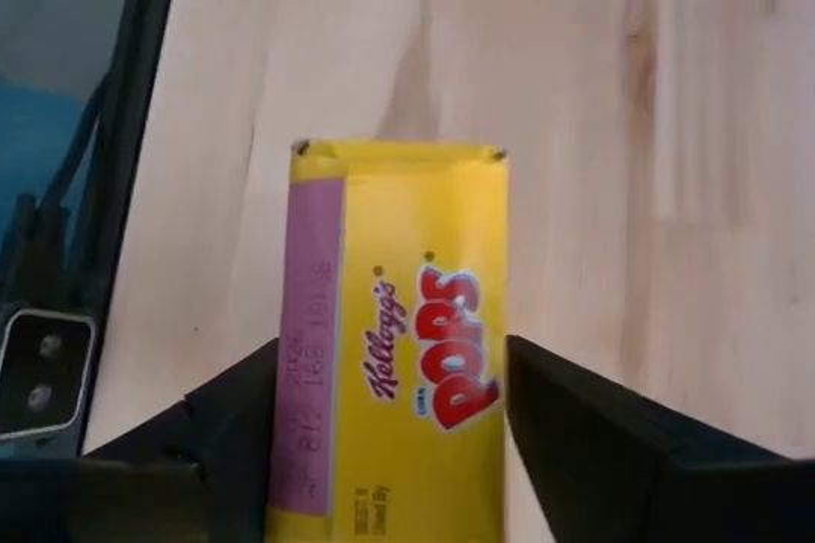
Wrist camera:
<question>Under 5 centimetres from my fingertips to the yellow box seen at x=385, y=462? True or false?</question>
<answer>true</answer>
